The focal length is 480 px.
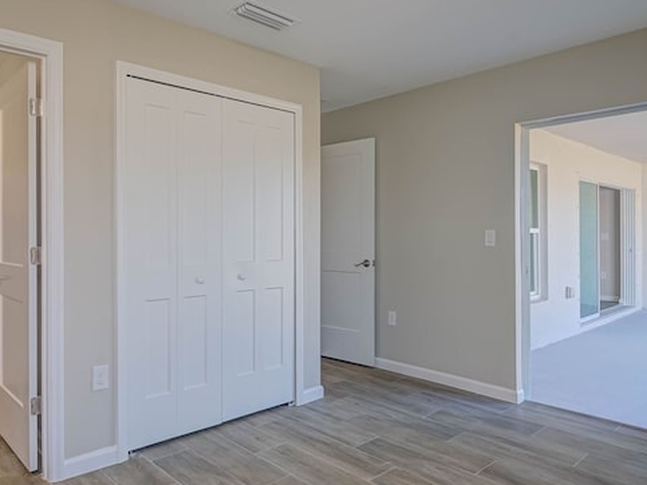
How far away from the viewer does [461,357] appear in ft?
12.6

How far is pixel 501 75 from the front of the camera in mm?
3564

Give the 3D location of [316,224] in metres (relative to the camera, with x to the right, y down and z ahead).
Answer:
(-0.05, -0.14, 3.56)

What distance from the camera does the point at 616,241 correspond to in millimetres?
8061

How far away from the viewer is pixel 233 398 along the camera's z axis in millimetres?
3071

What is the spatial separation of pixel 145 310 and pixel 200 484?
932mm

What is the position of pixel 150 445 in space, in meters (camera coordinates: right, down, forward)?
(-0.97, 1.14, 2.68)

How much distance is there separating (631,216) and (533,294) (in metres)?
3.75

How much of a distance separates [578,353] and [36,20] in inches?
212

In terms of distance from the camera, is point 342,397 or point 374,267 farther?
point 374,267

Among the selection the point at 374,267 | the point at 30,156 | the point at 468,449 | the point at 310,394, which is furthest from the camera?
the point at 374,267

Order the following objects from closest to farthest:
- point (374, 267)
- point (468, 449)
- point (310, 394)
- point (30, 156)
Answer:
point (30, 156)
point (468, 449)
point (310, 394)
point (374, 267)

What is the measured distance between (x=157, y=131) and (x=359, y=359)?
2.78 meters

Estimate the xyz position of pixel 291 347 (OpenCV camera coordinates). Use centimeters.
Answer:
(-23, 74, 340)

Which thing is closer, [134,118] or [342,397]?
[134,118]

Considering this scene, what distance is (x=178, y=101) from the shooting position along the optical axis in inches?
107

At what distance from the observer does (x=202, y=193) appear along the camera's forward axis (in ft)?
9.37

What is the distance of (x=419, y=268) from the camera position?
4.09 metres

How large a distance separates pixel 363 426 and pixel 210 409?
0.96 m

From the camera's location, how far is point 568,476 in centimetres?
250

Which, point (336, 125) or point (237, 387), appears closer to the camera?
point (237, 387)

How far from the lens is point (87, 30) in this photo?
2367 mm

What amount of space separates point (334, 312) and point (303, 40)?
254 centimetres
